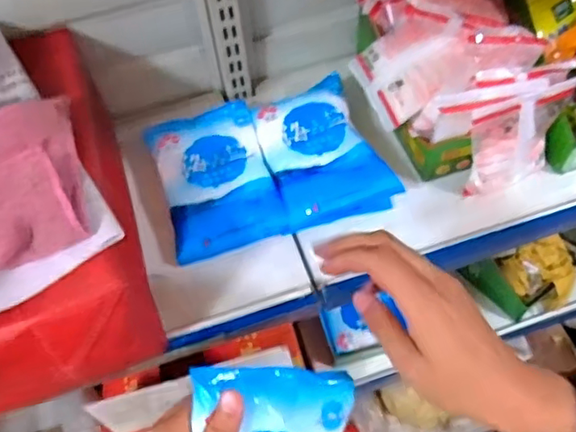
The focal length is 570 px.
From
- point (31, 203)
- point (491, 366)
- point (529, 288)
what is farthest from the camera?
point (529, 288)

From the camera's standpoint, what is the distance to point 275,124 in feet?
1.998

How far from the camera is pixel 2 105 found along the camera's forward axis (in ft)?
1.575

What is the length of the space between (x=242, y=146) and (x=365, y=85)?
145 millimetres

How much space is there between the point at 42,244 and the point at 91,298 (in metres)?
0.053

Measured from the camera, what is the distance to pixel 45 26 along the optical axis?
584 millimetres

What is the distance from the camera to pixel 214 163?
23.19 inches

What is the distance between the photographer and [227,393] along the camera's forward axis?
0.352 metres

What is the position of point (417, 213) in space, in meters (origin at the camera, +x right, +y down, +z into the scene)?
(0.138, -0.002, 0.610)

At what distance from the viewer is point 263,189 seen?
57.4cm

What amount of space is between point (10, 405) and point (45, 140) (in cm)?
21.4

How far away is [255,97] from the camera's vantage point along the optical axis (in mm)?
695

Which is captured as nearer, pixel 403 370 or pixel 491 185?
pixel 403 370

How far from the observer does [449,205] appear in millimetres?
600

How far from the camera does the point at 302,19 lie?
2.153 feet

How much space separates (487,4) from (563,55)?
0.326ft

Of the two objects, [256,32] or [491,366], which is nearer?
[491,366]

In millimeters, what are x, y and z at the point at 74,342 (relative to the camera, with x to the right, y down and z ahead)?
(-160, 94, 429)

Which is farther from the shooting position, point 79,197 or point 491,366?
point 79,197

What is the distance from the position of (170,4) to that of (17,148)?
28.1 centimetres

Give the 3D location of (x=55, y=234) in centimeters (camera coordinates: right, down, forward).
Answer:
(-16.7, 1.3, 41.2)

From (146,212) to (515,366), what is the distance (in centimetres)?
40.6

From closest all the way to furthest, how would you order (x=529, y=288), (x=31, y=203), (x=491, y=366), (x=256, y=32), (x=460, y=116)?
(x=491, y=366), (x=31, y=203), (x=460, y=116), (x=256, y=32), (x=529, y=288)
